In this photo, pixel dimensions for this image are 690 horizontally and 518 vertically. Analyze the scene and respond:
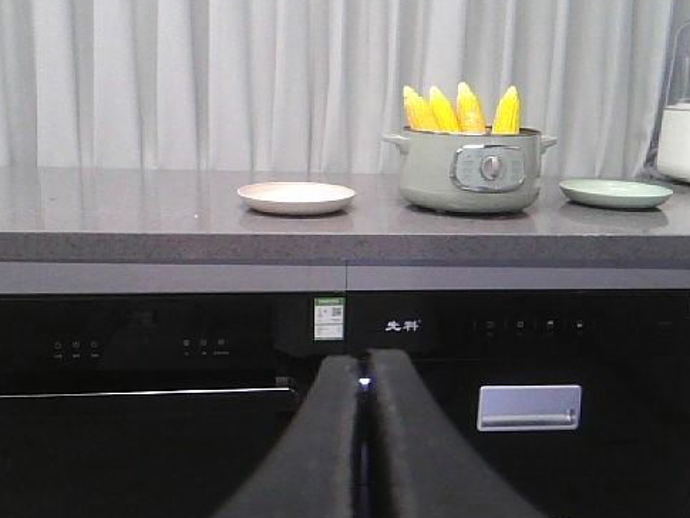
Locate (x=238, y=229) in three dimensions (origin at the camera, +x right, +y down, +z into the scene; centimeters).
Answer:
(-15.2, -4.2, 100.5)

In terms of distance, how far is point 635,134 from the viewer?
1664 millimetres

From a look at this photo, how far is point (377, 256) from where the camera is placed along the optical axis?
101.7 cm

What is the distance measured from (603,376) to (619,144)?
0.75m

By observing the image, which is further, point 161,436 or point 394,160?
point 394,160

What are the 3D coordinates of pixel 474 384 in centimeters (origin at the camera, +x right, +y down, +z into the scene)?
(20.0, 19.4, 109.1)

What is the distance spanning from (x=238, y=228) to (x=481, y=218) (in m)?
0.39

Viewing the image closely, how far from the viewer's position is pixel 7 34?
4.983 ft

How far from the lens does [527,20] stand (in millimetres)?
1568

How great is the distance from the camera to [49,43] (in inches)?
59.15

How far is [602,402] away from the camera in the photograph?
112.1 cm

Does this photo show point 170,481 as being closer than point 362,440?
No

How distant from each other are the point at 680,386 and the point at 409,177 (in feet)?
1.79

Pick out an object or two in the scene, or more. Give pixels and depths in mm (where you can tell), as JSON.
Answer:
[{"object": "grey-green pot", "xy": [475, 171], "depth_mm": 1087}, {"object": "cream plate", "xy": [295, 197]}, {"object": "pale green plate", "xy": [615, 191]}]

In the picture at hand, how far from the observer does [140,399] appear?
40.52 inches

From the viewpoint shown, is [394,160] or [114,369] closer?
[114,369]

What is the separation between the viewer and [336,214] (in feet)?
3.73

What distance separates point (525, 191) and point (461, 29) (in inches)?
22.72
